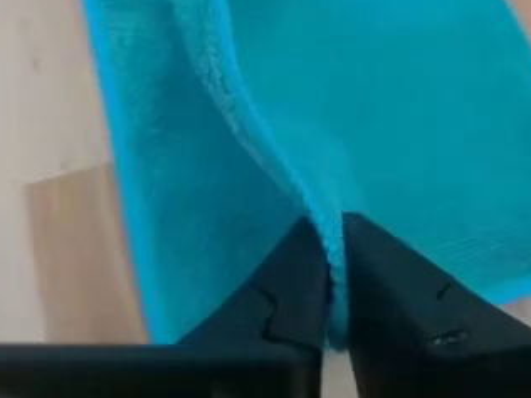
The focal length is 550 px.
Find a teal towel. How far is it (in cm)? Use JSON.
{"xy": [326, 86], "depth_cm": 18.5}
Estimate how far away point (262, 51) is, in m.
0.188
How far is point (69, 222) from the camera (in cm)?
16.2
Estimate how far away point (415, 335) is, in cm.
6.1
